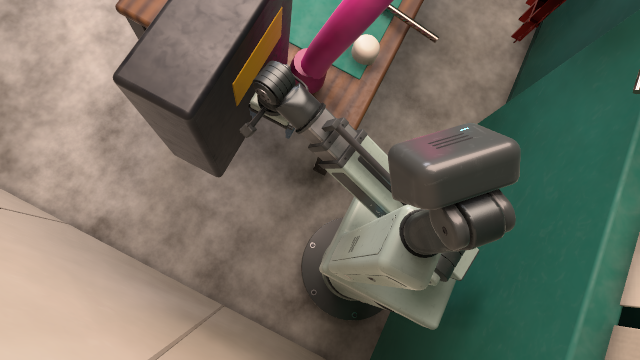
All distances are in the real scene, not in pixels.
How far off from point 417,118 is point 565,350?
1.535m

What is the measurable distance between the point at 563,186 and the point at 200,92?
0.914 metres

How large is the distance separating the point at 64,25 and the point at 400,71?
1764 mm

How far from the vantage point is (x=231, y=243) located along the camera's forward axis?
1.871m

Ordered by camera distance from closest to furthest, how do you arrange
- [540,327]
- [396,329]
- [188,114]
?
[188,114], [540,327], [396,329]

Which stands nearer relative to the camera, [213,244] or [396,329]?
[396,329]

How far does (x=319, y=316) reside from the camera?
1.847m

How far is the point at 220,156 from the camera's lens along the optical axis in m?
1.066

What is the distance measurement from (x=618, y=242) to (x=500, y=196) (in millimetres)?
577

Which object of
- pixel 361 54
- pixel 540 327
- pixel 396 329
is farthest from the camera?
pixel 396 329

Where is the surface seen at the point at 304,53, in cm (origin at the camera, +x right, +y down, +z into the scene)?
(-4.8, -39.4, 123.0)

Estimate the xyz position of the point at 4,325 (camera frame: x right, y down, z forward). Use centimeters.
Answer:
(-43.8, 20.2, 54.8)

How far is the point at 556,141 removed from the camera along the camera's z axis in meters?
1.162

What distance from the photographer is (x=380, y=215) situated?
35.27 inches

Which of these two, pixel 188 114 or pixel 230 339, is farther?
pixel 230 339

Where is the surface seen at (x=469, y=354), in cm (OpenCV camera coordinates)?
(39.4, 46.0, 104.1)

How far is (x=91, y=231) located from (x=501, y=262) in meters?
1.704

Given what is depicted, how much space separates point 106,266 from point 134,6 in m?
0.862

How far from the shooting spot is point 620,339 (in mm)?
734

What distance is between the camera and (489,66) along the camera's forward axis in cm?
226.7

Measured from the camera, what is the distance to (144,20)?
1.298 m

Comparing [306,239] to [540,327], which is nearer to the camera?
[540,327]

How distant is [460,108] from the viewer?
7.164 ft
